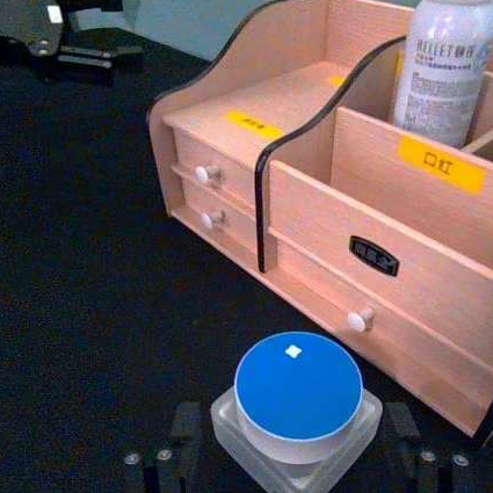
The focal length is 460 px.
Input: What distance is the bottle located at (452, 29) from the camera at?
Output: 223 millimeters
Input: At what distance from the camera does the blue lid located at (298, 382) appear?
Output: 190 millimeters
Input: Ignore everything else; how wide is the blue lid located at (298, 382)?
Output: 52 millimeters
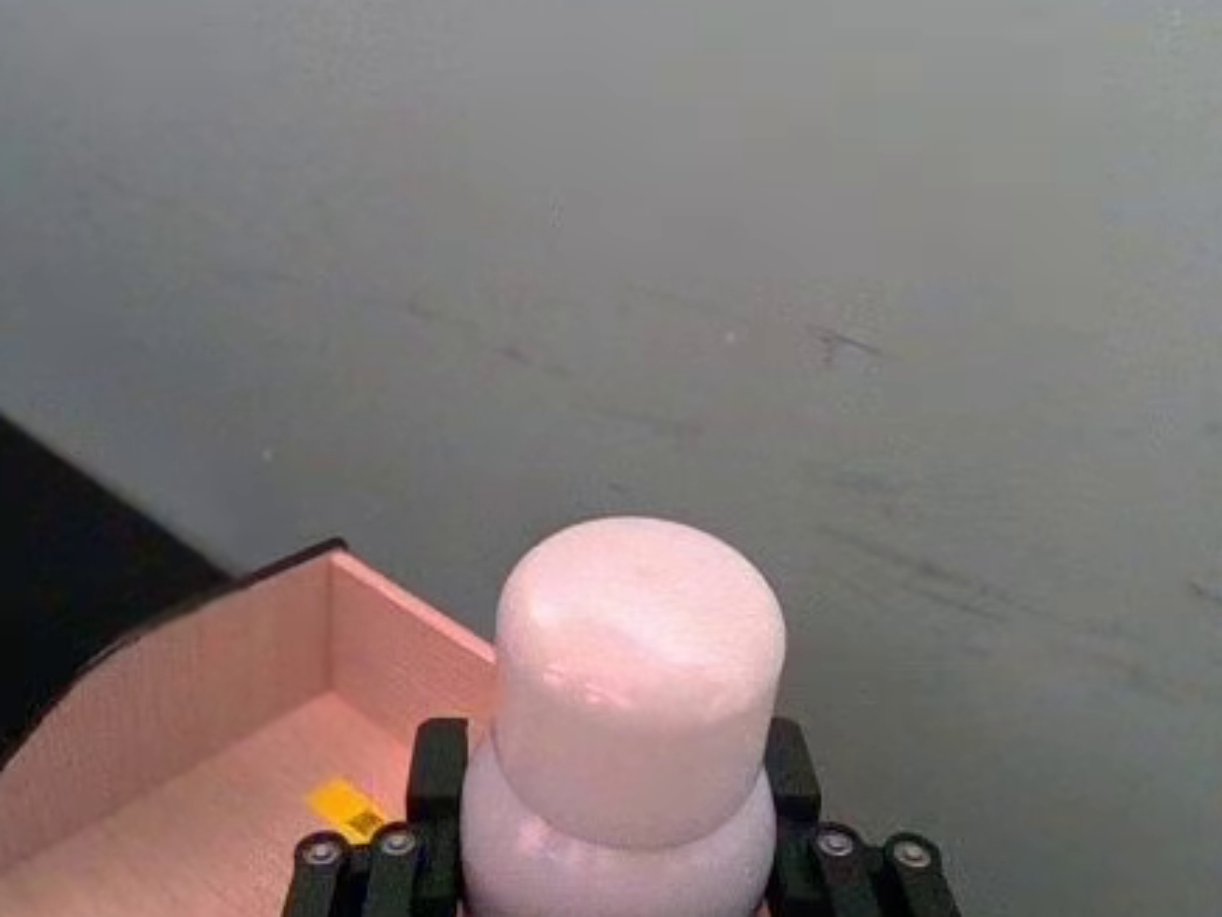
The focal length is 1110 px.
Input: What distance is the round cap located at (640, 637) from the camera at?
Output: 120 millimeters
Input: Ignore everything else; how wide is the round cap located at (640, 637)?
Output: 31 millimeters
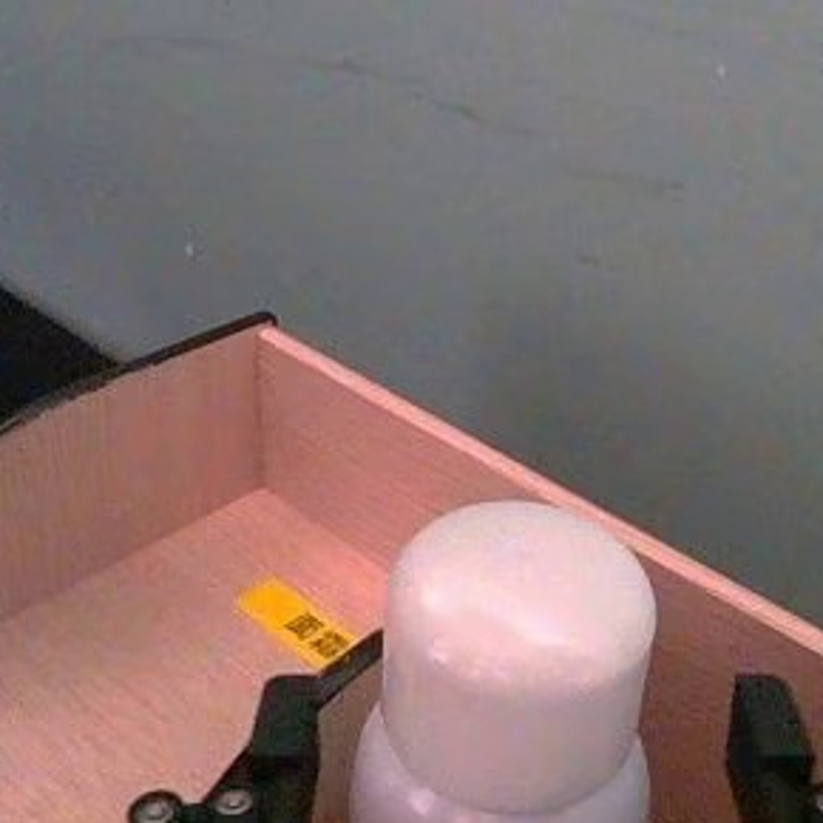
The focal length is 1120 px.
Input: What distance is the round cap located at (520, 614) from the camera at?
Output: 137 millimeters
